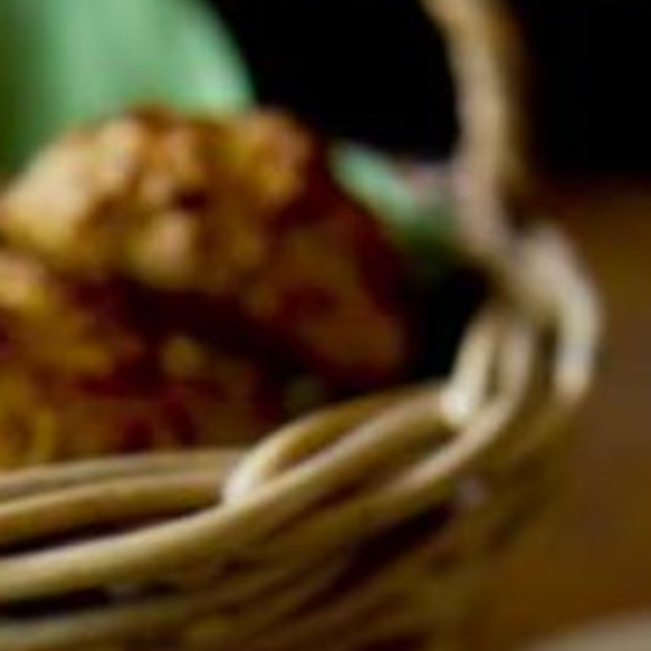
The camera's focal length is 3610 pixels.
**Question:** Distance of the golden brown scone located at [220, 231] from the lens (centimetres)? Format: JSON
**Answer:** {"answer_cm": 61.3}

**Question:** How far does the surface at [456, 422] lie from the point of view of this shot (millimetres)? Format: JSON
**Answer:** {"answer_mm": 592}

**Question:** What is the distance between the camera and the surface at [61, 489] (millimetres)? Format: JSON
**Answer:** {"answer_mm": 549}

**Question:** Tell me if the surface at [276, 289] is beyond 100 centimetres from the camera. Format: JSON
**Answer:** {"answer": false}

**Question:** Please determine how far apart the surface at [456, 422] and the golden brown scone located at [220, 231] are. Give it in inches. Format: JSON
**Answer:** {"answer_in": 2.2}

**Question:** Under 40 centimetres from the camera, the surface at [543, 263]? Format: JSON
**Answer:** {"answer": false}

